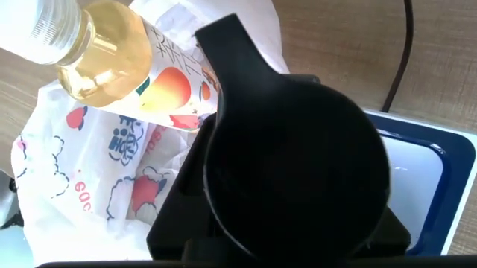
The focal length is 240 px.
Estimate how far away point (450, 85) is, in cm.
19.1
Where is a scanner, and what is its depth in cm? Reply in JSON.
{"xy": [425, 186], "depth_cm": 13.8}
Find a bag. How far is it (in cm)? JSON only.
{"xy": [67, 171], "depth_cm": 26.3}
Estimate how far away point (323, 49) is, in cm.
23.2
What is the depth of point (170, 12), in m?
0.242
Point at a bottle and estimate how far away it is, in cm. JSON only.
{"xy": [112, 52], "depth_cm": 13.1}
